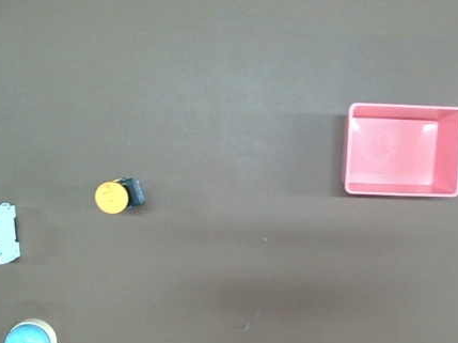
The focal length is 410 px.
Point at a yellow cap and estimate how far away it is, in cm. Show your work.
Location: (110, 193)
Edges: (95, 197), (128, 197)
Apparent size = 128 - 95 = 33 px
Physical size ≈ 4.0 cm
Depth = focal length · physical size / apparent size = 410 · 4.0 / 33 = 49.7 cm
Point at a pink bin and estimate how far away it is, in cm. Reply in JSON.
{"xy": [405, 151], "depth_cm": 57.1}
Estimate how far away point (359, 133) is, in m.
0.565
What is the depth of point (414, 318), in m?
0.615
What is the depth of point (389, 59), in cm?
55.1
